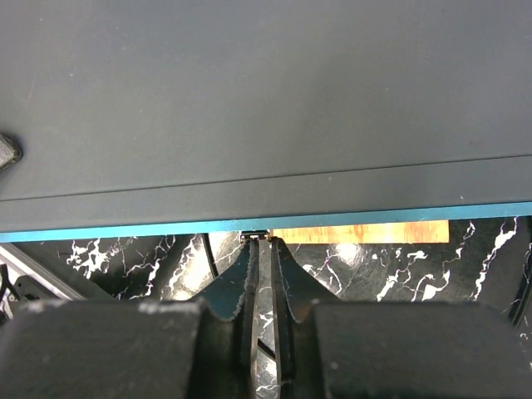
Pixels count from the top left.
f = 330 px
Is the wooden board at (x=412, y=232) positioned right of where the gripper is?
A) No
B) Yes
B
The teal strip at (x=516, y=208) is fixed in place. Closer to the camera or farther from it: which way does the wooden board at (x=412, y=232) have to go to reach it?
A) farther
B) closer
B
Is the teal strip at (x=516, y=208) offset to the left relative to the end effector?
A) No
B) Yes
A
